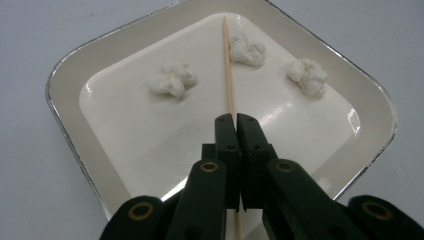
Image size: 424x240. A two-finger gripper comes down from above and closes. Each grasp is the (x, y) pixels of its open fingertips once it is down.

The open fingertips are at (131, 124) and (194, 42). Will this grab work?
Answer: Yes

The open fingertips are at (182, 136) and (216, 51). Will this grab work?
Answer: No

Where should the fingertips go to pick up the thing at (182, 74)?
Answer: [[155, 59], [187, 117]]

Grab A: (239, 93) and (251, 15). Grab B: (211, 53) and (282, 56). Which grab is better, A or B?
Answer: B

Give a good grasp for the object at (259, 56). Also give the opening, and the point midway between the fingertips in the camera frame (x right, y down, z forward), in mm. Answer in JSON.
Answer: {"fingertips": [[215, 53], [276, 50]], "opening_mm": 42, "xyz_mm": [23, -46, 148]}

